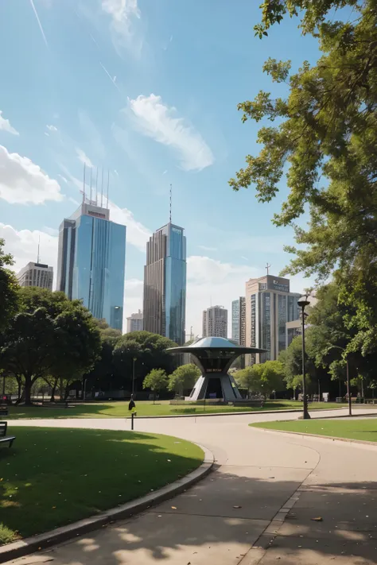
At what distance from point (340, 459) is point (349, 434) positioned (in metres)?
6.63

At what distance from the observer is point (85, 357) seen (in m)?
50.5

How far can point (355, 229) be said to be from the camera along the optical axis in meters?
12.9

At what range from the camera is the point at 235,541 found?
18.5 ft

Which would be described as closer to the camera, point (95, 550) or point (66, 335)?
point (95, 550)

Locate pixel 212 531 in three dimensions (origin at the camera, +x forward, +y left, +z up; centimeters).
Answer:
(608, -32, -326)

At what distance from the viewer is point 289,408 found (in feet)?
163

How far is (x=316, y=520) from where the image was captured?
21.1 ft

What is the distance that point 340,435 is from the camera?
729 inches

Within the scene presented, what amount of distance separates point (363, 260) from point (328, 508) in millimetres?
8863

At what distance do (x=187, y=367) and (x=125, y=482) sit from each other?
213ft

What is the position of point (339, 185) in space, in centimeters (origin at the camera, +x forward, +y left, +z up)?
(1280, -416, 268)

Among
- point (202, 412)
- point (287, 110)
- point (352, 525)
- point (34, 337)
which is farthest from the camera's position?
point (34, 337)

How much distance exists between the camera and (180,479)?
9.52 m

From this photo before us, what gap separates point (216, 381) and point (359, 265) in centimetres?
4891

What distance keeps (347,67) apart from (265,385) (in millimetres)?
58552

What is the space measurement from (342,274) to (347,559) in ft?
38.0

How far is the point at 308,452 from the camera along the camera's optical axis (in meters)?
14.3

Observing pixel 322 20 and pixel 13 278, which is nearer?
pixel 322 20

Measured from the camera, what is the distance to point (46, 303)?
52969 mm

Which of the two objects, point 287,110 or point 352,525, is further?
point 287,110

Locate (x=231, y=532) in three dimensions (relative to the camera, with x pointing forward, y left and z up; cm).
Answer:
(598, -56, -323)

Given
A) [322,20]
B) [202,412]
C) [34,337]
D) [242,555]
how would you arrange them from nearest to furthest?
[242,555] < [322,20] < [202,412] < [34,337]
